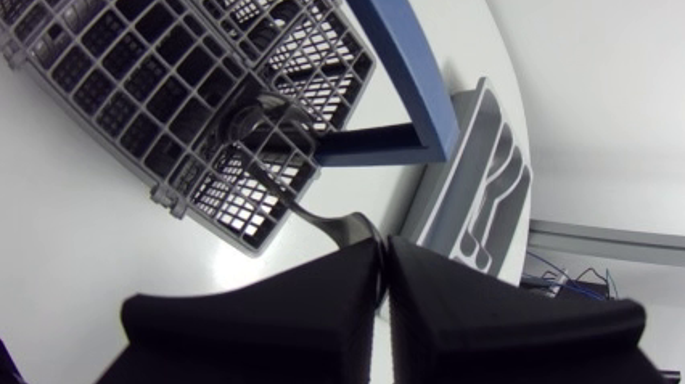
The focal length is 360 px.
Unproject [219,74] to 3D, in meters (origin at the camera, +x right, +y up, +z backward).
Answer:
(-0.060, 0.055, -0.162)

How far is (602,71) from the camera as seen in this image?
0.582 m

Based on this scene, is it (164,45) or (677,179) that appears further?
(677,179)

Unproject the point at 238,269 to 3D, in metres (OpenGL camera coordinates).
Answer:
(-0.093, -0.070, -0.312)

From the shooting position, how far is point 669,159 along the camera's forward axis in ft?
2.113

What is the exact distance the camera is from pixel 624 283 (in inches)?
52.56

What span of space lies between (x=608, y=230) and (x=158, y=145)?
929mm

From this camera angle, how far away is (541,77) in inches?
27.25

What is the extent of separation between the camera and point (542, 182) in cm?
101.8

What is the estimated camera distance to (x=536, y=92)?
73.9cm

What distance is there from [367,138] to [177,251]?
190mm

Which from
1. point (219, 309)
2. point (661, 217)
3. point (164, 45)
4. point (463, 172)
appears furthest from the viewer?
point (661, 217)

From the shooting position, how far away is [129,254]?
24.3cm

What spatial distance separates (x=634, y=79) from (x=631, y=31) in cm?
12.6

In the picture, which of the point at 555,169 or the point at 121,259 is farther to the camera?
the point at 555,169

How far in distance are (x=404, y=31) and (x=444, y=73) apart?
43.7 centimetres

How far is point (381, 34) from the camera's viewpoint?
99 mm

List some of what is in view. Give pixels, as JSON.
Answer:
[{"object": "spoon", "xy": [338, 220]}]
